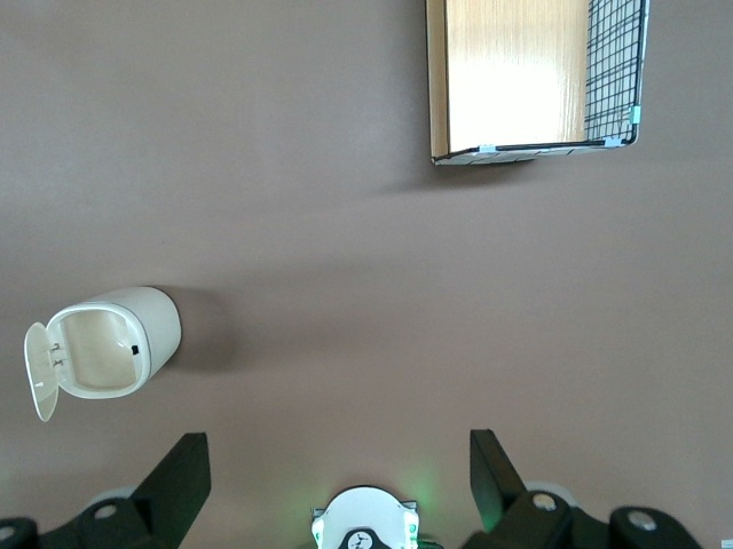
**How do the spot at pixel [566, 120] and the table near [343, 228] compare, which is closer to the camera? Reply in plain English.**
That's the spot at pixel [566, 120].

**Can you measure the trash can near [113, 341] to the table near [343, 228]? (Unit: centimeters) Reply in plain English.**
They're about 35.4 cm apart.

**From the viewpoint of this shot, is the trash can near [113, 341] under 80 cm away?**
yes

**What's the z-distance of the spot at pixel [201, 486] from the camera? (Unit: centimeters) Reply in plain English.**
Its depth is about 13.3 cm.

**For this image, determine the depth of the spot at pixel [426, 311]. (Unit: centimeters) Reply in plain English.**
Looks like 70.8 cm.

